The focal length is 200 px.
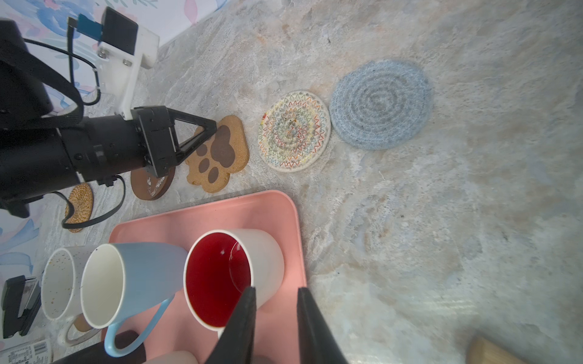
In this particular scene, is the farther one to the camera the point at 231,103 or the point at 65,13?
the point at 65,13

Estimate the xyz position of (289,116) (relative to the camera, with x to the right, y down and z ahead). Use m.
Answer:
(0.015, -0.085, 0.287)

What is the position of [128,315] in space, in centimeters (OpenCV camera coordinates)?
(-16.7, 14.0, 22.9)

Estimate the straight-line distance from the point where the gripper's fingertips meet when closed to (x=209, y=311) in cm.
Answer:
15.2

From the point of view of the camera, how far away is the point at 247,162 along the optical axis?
309 mm

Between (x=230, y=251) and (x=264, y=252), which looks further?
(x=230, y=251)

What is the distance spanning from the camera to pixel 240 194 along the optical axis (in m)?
0.307

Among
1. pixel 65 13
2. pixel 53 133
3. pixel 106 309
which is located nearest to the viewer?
pixel 53 133

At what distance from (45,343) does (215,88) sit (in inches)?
24.16

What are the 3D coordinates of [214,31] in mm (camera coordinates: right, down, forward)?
(-122, -270, 393)

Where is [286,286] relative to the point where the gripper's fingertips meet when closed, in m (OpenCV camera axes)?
(0.009, 0.069, 0.154)

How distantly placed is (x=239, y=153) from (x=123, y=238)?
0.927ft

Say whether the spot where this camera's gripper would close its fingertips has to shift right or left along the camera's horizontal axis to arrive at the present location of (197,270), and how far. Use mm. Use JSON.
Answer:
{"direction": "left", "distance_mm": 89}

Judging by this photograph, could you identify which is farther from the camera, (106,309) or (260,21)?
(260,21)

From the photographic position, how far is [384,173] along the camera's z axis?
230 mm

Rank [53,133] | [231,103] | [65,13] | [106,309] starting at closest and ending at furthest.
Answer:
[53,133], [106,309], [231,103], [65,13]

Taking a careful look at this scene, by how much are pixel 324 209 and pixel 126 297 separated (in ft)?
0.773

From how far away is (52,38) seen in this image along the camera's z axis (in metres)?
0.435

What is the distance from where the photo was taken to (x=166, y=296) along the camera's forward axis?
27.2cm

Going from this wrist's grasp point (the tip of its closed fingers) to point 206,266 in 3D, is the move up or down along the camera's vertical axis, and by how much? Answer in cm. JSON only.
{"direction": "down", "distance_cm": 4.1}

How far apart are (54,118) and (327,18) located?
33.4 centimetres

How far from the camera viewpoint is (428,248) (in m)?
0.203

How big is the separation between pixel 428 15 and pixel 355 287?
30.4 cm

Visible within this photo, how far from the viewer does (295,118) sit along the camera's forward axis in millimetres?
282

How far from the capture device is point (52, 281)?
308 millimetres

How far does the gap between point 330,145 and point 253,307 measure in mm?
214

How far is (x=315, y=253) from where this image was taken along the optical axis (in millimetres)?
246
